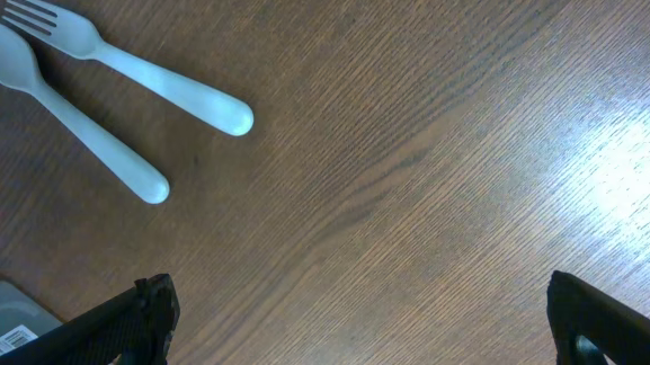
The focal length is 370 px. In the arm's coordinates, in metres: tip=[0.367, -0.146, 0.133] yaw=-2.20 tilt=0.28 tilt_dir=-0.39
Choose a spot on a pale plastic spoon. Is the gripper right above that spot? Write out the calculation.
Pale plastic spoon: at (19, 77)
Spot straight below the gripper: (368, 181)
Gap right in the image ≈ -0.221 m
Gap up in the image ≈ 0.064 m
Image right, in the arm's axes = (cos(yaw), sin(yaw)) = (cos(-2.20), sin(-2.20)) = (-0.589, -0.808)
Image up, in the arm's axes = (-sin(yaw), cos(yaw)) = (0.808, -0.589)
Move = gap right × image right + gap up × image up = -0.221 × (-0.589, -0.808) + 0.064 × (0.808, -0.589) = (0.182, 0.141) m
Target = tip + move = (0.367, -0.146) + (0.182, 0.141) = (0.549, -0.005) m
Distance to move = √(0.182² + 0.141²) = 0.230 m
Lined up (within 0.02 m)? 0.230 ≥ 0.02, so no
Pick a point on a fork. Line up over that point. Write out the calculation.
Fork: at (71, 34)
Spot straight below the gripper: (368, 181)
Gap right in the image ≈ -0.183 m
Gap up in the image ≈ 0.090 m
Image right, in the arm's axes = (cos(yaw), sin(yaw)) = (cos(-2.20), sin(-2.20)) = (-0.589, -0.808)
Image up, in the arm's axes = (-sin(yaw), cos(yaw)) = (0.808, -0.589)
Move = gap right × image right + gap up × image up = -0.183 × (-0.589, -0.808) + 0.090 × (0.808, -0.589) = (0.181, 0.095) m
Target = tip + move = (0.367, -0.146) + (0.181, 0.095) = (0.548, -0.051) m
Distance to move = √(0.181² + 0.095²) = 0.204 m
Lined up to begin with (within 0.02 m)? 0.204 ≥ 0.02, so no
